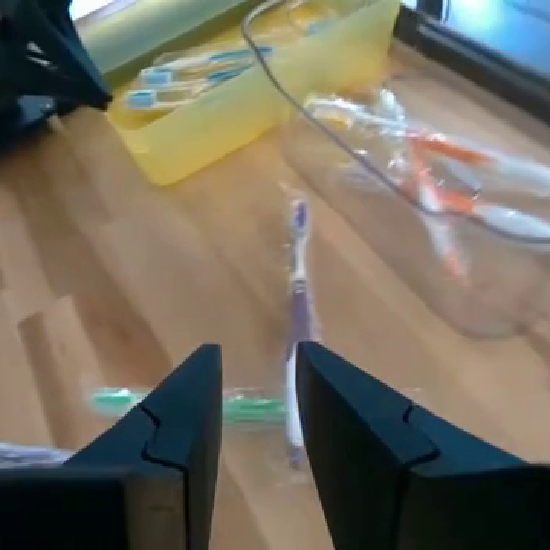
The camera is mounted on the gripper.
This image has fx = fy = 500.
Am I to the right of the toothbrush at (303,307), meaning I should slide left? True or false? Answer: false
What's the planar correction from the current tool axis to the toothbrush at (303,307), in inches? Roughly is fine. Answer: right by 2 inches; down by 3 inches
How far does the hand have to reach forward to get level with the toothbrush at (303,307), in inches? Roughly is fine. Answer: roughly 7 inches
